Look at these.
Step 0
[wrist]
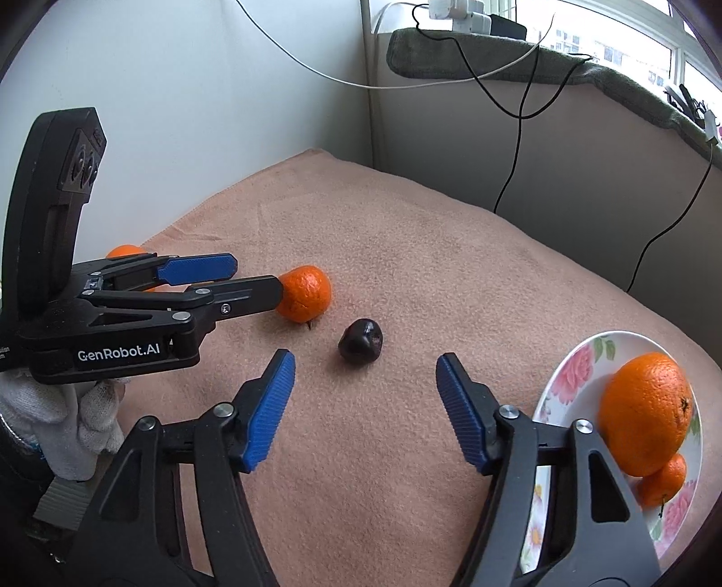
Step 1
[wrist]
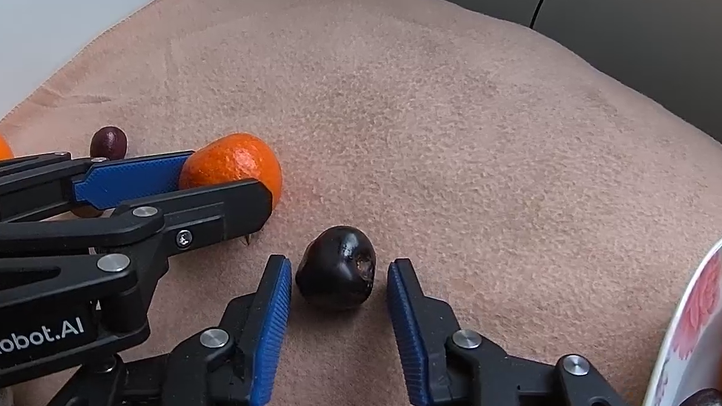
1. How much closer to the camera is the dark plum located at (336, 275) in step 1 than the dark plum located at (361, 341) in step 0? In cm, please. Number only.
4.6
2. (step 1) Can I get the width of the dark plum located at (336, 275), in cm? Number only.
2.4
